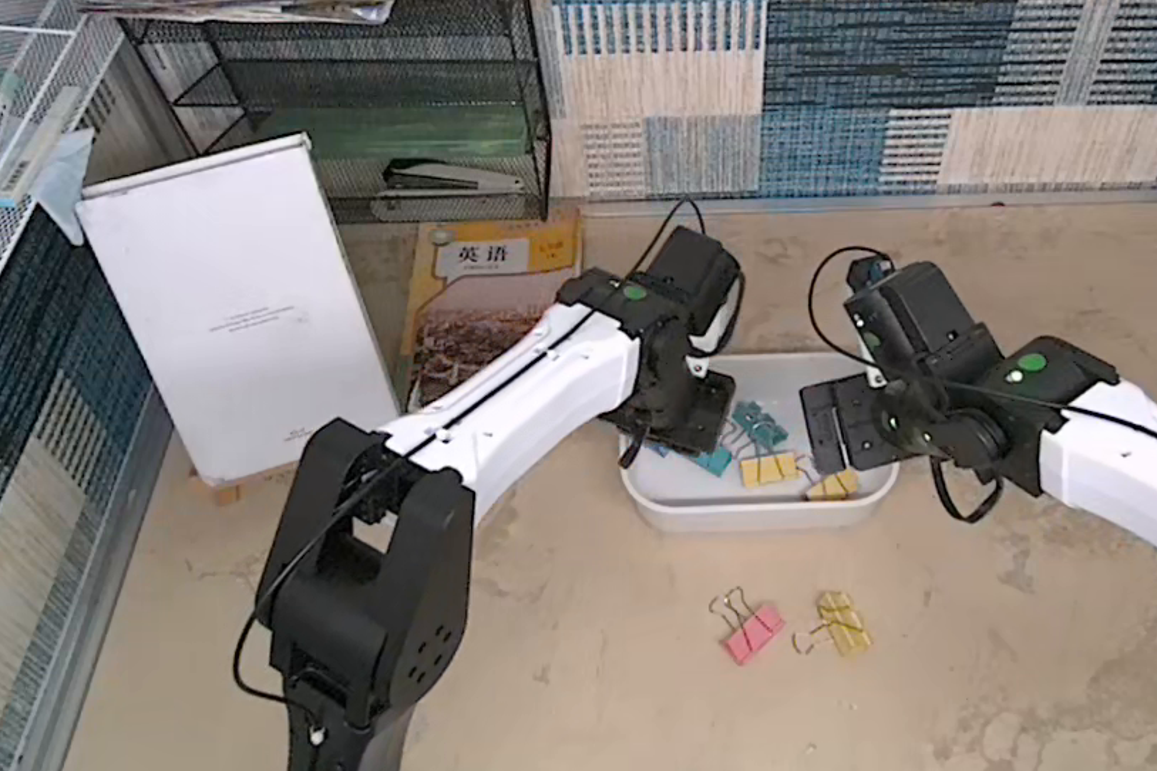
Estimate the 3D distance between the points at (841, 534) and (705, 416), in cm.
20.3
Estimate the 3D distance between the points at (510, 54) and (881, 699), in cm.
71.3
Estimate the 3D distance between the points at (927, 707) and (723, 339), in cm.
34.7
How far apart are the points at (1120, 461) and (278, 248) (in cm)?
64.6
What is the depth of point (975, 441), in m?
0.60
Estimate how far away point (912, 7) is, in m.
1.08
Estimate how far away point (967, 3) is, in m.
1.08
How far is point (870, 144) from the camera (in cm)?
121.7
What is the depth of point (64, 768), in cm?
85.4
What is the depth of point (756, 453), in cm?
101.0
